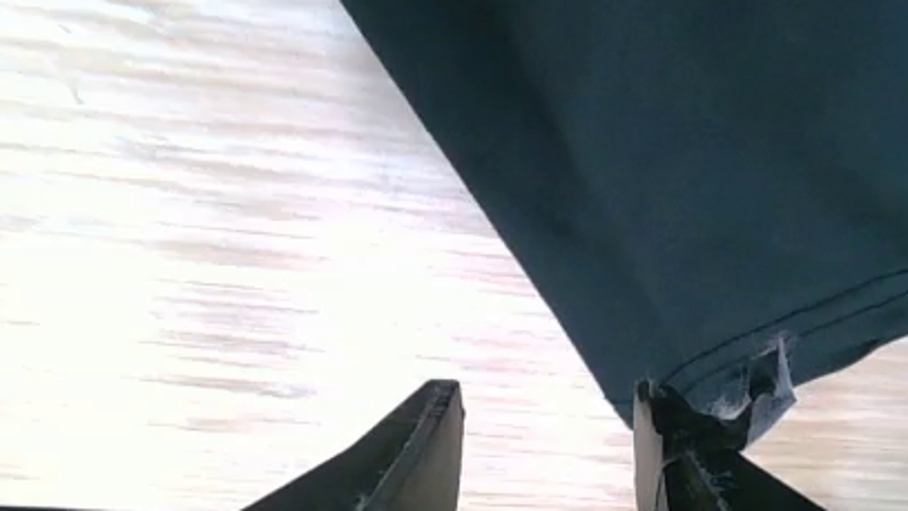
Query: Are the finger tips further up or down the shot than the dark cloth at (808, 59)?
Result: down
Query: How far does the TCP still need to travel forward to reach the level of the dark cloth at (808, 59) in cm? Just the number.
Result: 5.4
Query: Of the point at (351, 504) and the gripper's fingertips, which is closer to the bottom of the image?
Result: the point at (351, 504)
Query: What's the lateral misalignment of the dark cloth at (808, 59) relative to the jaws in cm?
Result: 4.8 to the right
